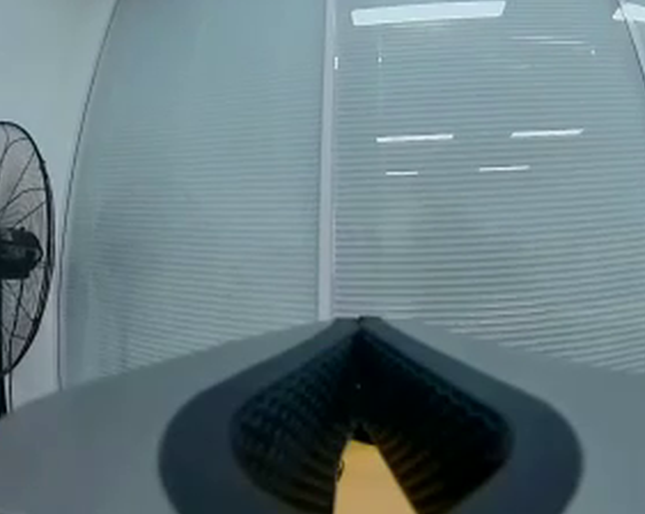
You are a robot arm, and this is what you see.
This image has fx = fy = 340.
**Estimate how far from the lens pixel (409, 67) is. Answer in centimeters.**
I'd estimate 90.5 cm.

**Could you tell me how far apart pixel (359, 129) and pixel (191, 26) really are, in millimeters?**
Just about 802 mm.

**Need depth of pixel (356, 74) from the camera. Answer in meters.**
The camera is 0.946 m from pixel (356, 74).

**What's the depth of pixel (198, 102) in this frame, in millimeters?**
It's roughly 1077 mm from the lens.

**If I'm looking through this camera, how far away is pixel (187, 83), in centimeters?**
That's 108.8 cm.

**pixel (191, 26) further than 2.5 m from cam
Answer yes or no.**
No

